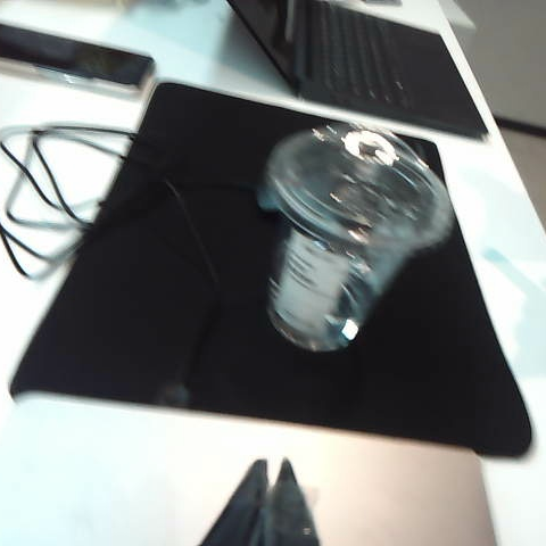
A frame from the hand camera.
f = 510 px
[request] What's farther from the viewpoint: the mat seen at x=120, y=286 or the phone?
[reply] phone
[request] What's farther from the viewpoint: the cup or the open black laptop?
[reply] open black laptop
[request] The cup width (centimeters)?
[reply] 11.6
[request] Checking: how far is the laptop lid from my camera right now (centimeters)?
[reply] 24.5
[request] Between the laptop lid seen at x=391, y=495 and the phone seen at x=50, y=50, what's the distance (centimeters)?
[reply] 46.4
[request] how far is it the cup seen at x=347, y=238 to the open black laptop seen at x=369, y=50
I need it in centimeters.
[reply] 50.5
